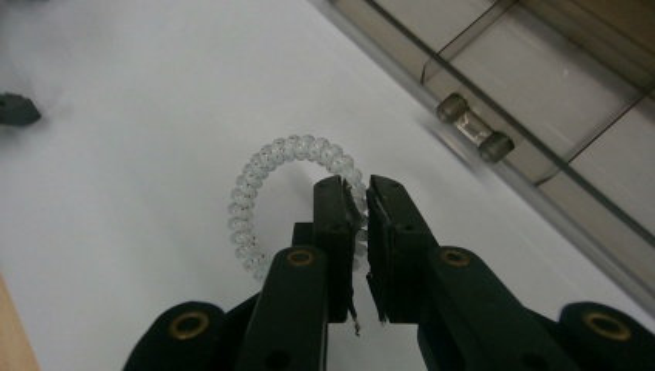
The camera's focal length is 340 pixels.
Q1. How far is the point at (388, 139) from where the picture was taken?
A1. Looks like 16.8 centimeters.

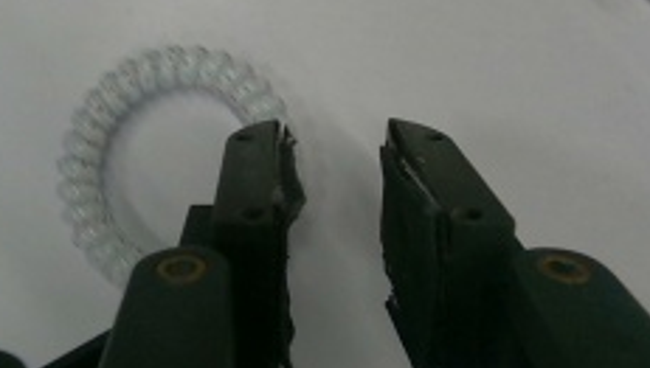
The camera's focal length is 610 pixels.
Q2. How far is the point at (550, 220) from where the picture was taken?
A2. Looks like 12.8 centimeters.

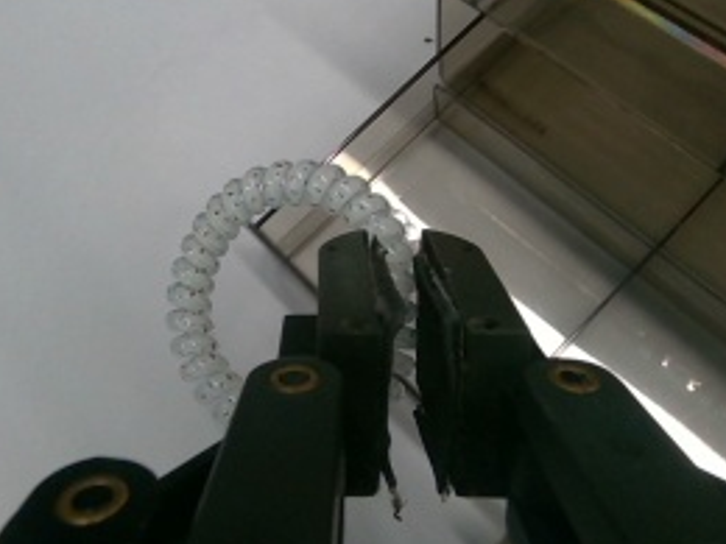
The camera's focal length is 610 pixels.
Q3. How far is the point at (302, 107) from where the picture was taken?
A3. Looks like 19.9 centimeters.

